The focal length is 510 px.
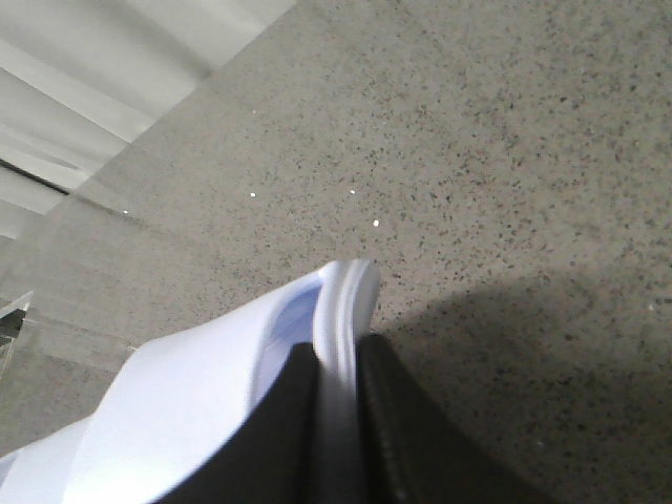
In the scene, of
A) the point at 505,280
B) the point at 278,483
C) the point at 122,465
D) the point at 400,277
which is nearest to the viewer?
the point at 278,483

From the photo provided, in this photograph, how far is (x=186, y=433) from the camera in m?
0.154

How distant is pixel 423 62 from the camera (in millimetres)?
349

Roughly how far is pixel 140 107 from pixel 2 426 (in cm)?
44.9

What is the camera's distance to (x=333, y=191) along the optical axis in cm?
36.3

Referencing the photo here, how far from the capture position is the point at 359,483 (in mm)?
94

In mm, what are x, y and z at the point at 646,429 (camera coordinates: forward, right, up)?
(178, 105, -65)

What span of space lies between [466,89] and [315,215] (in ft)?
0.431

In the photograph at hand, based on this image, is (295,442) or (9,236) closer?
(295,442)

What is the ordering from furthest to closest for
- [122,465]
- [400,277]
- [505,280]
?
1. [400,277]
2. [505,280]
3. [122,465]

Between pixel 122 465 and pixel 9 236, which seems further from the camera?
pixel 9 236

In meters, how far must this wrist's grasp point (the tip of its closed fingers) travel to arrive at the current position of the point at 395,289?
0.169

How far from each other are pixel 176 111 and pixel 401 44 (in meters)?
0.397

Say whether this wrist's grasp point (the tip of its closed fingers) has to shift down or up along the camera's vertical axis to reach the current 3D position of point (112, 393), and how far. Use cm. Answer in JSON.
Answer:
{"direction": "down", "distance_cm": 2.5}

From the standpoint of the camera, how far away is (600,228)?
0.218m

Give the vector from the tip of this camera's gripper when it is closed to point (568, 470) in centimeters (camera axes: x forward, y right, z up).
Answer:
(7.2, 8.3, -5.2)

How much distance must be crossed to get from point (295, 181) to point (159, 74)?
0.342m

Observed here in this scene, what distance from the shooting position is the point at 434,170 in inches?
11.84

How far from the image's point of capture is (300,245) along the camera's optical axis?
364 millimetres

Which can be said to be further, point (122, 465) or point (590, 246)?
point (590, 246)

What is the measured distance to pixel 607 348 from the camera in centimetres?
19.7

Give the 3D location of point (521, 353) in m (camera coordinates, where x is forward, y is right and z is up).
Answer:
(0.219, 0.077, -0.048)

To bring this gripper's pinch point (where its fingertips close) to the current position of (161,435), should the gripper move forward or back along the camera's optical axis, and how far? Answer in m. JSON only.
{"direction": "forward", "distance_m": 0.043}

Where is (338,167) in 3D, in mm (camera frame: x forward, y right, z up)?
(370, -1, 53)

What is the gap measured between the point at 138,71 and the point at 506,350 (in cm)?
58.4

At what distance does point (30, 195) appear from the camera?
2.973 ft

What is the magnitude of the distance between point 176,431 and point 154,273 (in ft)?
1.281
